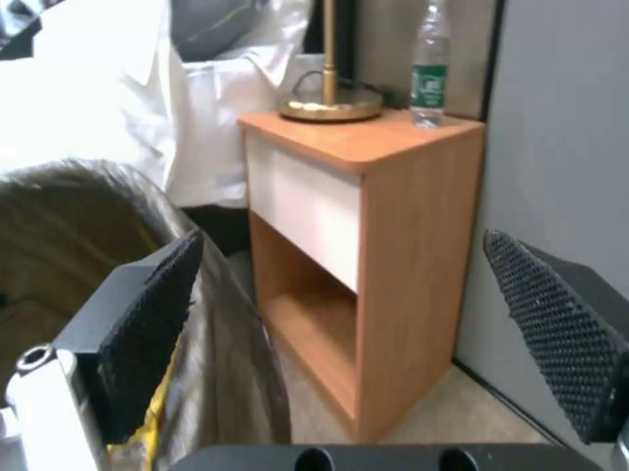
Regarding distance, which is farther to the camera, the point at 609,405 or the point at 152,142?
the point at 152,142

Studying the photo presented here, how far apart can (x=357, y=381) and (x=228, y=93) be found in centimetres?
51.3

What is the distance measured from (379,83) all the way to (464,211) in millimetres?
325

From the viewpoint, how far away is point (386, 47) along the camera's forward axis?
745 millimetres

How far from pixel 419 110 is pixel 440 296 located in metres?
0.291

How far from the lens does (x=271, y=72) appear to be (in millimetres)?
708

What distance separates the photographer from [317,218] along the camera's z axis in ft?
1.816

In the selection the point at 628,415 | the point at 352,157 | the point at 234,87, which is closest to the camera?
the point at 628,415

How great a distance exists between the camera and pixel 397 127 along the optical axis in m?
0.588

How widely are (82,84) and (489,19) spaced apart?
2.307 ft

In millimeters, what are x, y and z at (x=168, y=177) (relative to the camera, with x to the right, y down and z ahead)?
(-268, -78, 576)

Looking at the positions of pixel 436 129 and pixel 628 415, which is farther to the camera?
pixel 436 129

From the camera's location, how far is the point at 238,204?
2.494ft

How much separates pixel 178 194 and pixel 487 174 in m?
0.628

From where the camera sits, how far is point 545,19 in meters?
0.492

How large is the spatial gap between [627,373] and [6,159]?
2.319 feet

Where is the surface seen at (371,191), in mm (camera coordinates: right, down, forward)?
(80, -46, 451)

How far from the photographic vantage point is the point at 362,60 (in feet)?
2.674

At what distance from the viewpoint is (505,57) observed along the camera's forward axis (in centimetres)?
54.9

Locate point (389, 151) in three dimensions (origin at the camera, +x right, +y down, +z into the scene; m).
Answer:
(0.111, -0.093, 0.470)

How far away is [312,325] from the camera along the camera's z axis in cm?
80.4

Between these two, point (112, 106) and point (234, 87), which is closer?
point (112, 106)

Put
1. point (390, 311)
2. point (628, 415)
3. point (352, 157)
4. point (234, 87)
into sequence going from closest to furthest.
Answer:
point (628, 415), point (352, 157), point (390, 311), point (234, 87)
